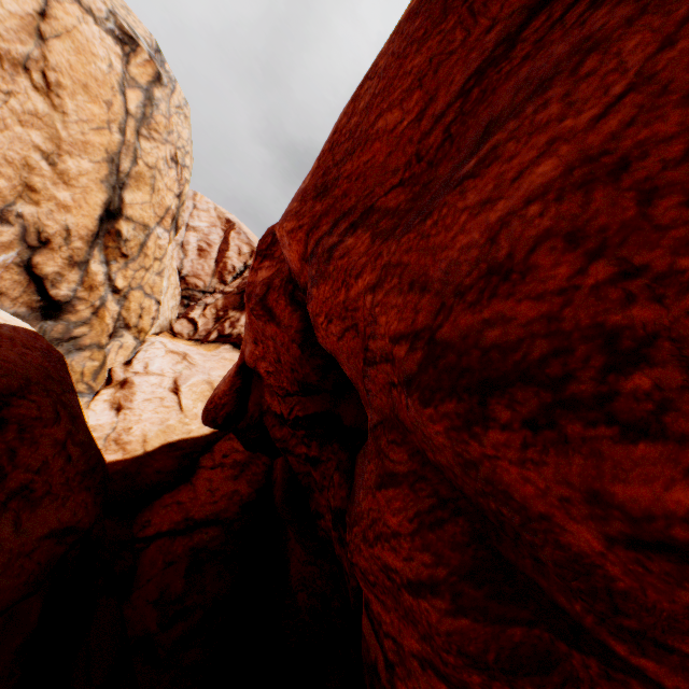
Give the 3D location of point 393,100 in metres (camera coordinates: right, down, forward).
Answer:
(0.44, -2.17, 3.07)

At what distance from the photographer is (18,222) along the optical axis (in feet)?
43.3

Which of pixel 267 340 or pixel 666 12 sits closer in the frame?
pixel 666 12

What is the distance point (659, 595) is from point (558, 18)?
302 centimetres

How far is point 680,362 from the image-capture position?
1.13 meters

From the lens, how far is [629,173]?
1.35 metres

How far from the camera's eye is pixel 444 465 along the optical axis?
2.15 meters

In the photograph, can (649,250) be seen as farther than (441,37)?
No

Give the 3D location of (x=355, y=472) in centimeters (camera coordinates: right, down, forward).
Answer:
(13, 145, 392)

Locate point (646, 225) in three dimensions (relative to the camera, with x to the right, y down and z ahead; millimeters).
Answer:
(1107, -436, 1263)

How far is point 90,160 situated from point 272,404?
14472 mm

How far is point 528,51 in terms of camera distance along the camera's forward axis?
7.11 feet

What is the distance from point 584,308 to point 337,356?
2598 millimetres

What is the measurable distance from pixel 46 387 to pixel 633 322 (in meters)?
5.18

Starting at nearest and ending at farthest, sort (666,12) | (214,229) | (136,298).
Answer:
1. (666,12)
2. (136,298)
3. (214,229)

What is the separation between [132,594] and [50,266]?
1390 cm

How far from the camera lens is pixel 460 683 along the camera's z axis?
2.16 metres

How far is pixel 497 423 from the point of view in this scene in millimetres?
1538

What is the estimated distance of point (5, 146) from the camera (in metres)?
12.0

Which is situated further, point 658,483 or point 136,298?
point 136,298

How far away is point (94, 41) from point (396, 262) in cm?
1972

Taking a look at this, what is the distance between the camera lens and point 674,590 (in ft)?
3.79

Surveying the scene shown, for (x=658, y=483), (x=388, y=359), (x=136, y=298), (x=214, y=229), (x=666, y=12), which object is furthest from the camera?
(x=214, y=229)
